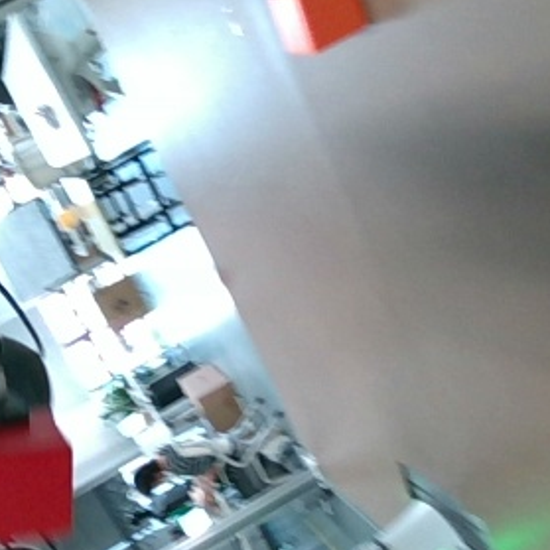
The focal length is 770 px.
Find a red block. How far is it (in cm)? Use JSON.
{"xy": [14, 470], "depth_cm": 38.8}
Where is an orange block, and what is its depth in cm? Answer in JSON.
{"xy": [322, 10], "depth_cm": 56.7}
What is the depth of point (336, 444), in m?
1.398
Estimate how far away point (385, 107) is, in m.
0.622
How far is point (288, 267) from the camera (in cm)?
110.1
